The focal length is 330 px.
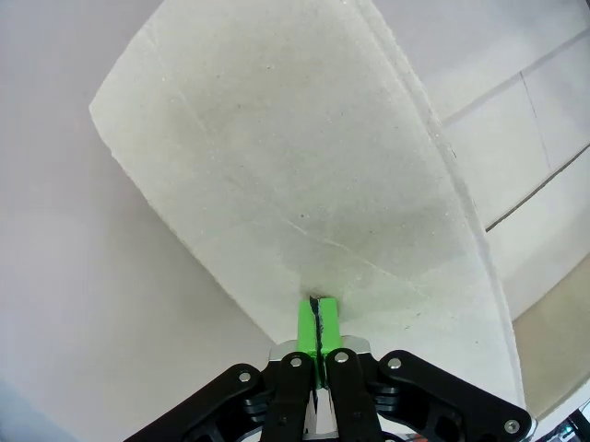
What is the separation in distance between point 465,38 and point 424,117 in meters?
0.133

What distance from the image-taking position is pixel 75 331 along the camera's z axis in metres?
0.236

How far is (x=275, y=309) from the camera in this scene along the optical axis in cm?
16.4

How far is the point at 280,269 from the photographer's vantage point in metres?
0.149

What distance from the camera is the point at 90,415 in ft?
0.930

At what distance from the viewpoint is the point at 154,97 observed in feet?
0.400

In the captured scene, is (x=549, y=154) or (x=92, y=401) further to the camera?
(x=92, y=401)

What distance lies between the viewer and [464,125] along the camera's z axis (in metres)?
0.195

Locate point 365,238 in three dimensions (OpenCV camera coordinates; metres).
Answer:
(0.027, 0.005, 0.126)

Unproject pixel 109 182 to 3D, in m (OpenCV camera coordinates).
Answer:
(-0.119, -0.028, 0.192)

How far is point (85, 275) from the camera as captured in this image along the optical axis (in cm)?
21.6

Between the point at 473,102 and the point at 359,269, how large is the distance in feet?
0.479

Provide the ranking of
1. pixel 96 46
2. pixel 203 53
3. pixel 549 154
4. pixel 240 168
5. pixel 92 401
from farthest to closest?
pixel 92 401, pixel 549 154, pixel 96 46, pixel 240 168, pixel 203 53

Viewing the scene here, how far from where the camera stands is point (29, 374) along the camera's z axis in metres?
0.256

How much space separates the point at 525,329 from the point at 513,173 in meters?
0.155

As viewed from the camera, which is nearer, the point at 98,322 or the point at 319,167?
the point at 319,167

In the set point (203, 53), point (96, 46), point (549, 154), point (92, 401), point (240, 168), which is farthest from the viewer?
point (92, 401)

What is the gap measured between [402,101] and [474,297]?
0.289ft

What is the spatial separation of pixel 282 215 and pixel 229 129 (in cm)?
3.9

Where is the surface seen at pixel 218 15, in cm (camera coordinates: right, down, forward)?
(-2.5, -7.1, 9.5)

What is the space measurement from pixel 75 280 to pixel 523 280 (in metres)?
0.378

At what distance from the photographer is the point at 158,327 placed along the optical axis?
0.238 meters

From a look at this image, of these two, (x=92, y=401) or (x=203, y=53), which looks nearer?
(x=203, y=53)
